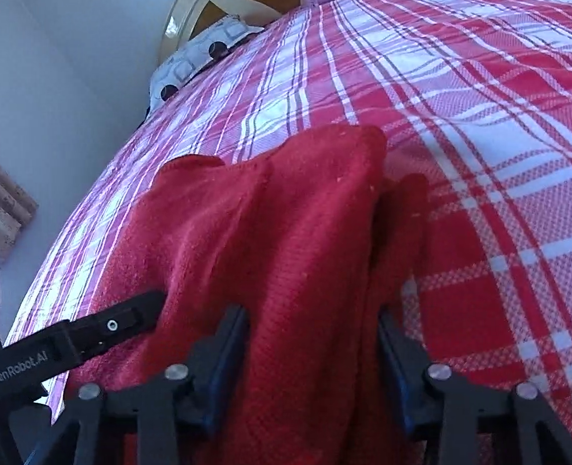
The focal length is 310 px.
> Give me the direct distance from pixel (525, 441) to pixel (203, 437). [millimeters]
Best guess: 76 mm.
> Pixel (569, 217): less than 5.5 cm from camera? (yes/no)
no
